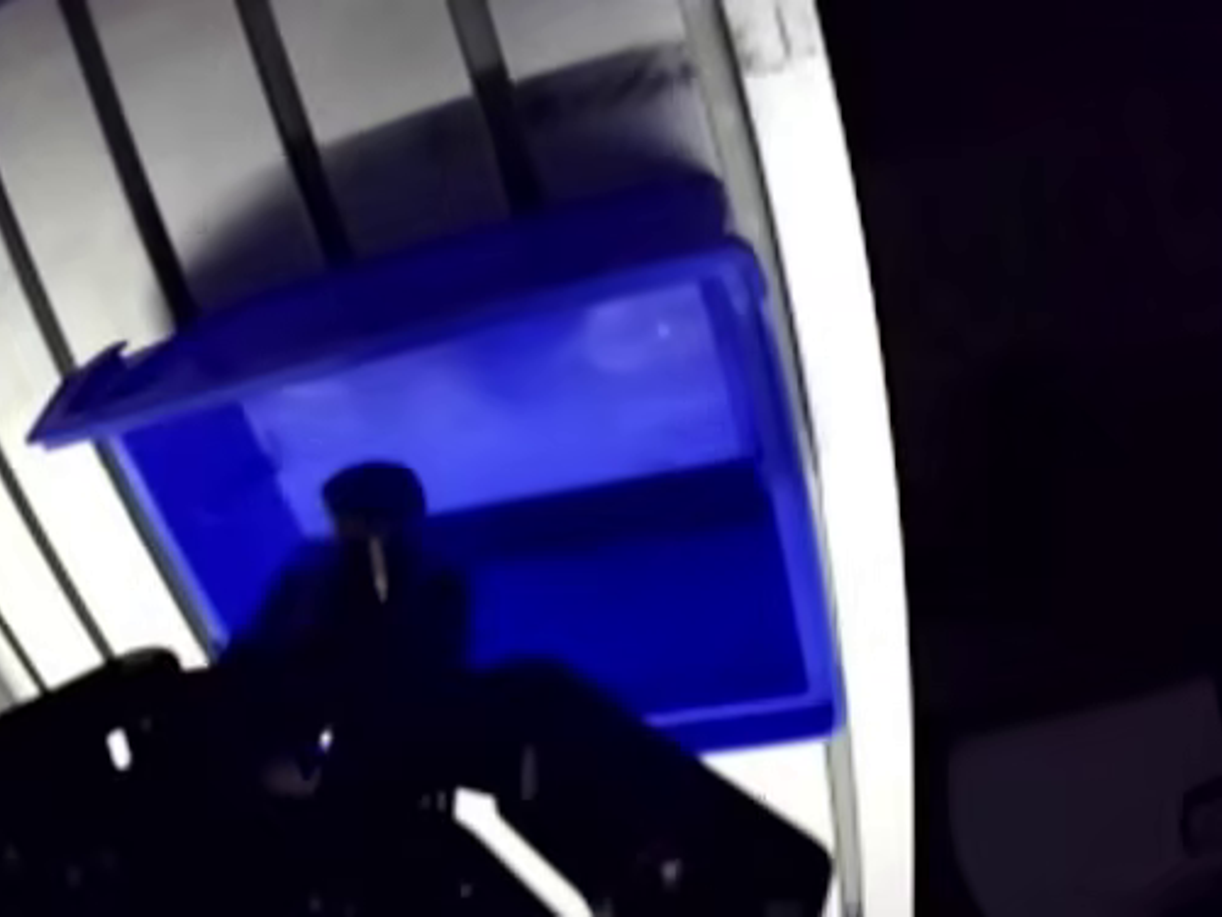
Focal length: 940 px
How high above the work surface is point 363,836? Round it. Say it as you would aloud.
sixteen centimetres
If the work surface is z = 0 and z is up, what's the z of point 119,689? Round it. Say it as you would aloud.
thirteen centimetres
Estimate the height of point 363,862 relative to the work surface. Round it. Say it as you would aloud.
sixteen centimetres
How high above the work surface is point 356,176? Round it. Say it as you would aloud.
zero centimetres
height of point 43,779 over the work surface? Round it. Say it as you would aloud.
fifteen centimetres
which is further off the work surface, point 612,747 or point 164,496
point 612,747
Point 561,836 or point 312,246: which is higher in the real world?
point 561,836
